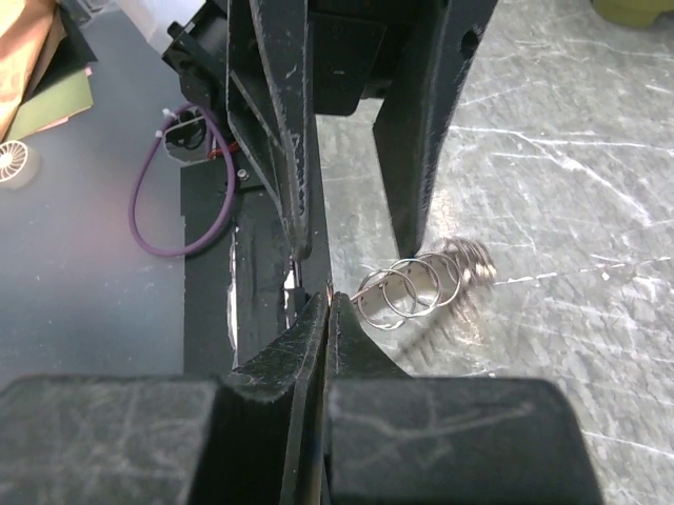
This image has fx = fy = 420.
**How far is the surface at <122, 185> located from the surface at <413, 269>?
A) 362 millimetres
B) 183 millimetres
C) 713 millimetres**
A)

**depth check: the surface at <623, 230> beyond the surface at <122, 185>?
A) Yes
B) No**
B)

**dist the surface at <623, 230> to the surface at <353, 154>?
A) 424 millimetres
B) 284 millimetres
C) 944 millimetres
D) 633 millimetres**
B)

